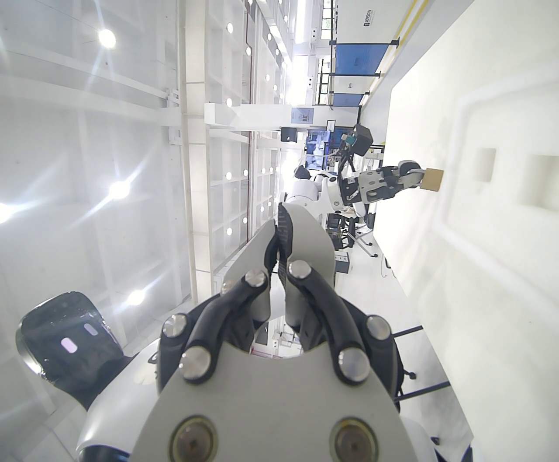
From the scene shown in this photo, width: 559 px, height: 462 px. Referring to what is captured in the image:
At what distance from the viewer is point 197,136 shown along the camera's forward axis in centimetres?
372.7

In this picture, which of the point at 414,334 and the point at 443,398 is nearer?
the point at 443,398

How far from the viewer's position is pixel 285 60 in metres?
5.704

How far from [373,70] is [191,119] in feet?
11.682

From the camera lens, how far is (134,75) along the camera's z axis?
289.1 centimetres

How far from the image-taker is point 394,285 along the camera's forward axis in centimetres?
242.8

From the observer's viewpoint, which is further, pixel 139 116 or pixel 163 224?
pixel 163 224

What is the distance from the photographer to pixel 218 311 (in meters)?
0.071

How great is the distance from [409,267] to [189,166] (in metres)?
4.038

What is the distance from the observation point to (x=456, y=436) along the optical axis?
1041 mm

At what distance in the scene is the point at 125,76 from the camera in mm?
2792

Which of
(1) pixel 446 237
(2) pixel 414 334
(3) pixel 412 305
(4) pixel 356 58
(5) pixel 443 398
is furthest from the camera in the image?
(4) pixel 356 58

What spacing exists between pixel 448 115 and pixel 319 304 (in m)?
0.497

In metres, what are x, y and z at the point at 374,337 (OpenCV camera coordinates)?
(0.032, 0.039, 0.070)

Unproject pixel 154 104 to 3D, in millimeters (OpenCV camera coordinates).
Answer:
(-2039, -1894, 3268)

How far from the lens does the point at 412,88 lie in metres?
0.562

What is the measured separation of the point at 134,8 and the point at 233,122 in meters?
2.123

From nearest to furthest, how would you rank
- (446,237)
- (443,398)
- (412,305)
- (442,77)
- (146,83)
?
(446,237) < (442,77) < (412,305) < (443,398) < (146,83)

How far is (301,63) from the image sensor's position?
219.83 inches

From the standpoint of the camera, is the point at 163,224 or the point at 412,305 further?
the point at 163,224

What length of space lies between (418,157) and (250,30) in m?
6.166

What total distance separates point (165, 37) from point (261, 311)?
4.736 m

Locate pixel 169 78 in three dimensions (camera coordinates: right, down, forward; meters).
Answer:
(-1.891, -2.431, 3.421)
